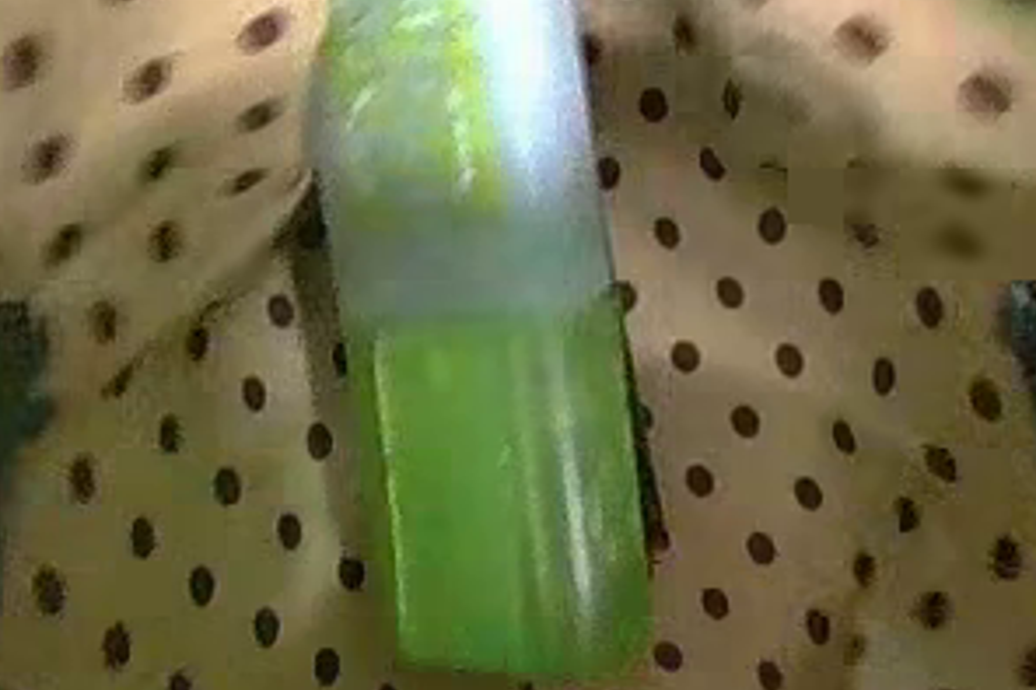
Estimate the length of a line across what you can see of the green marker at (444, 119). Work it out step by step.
True size ≈ 2.3 cm
Edge pixels: (317, 137), (588, 99)
Size in pixels = √((588 - 317)² + (137 - 99)²) = 274 px
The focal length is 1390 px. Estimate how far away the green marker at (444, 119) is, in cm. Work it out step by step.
Distance from the camera = focal length · true size / size in pixels = 1390 · 2.3 / 274 = 11.7 cm
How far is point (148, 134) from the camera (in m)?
0.102
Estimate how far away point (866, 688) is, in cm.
12.5
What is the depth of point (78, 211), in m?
0.098
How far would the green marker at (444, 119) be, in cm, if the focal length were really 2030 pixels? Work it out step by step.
Distance from the camera = focal length · true size / size in pixels = 2030 · 2.3 / 274 = 17.0 cm
